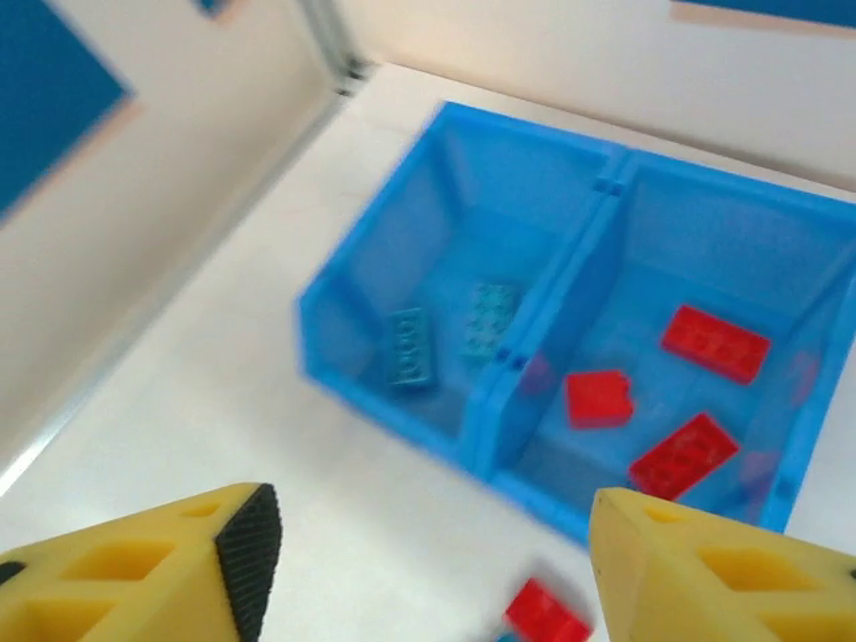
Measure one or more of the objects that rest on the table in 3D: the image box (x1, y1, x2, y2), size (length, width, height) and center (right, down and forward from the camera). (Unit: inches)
1. blue plastic bin: [300, 104, 626, 468], [9.1, 5.8, 4.4], [1.0, -1.0, 15.8] in

